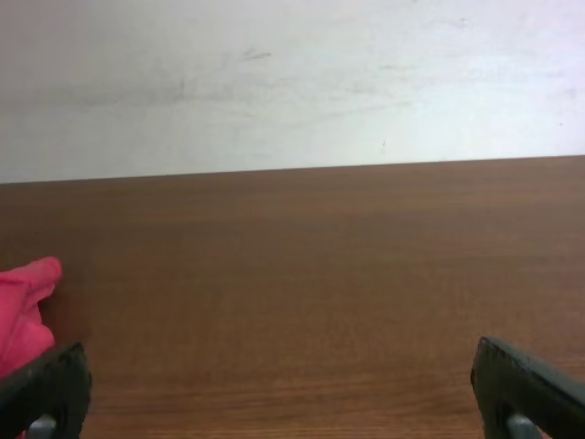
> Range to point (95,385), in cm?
Looks like 29.0cm.
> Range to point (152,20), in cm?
Looks like 52.4cm.
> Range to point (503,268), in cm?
Looks like 39.1cm.
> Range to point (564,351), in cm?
Looks like 30.2cm.
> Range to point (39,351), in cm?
Looks like 29.0cm.
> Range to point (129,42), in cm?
Looks like 53.7cm.
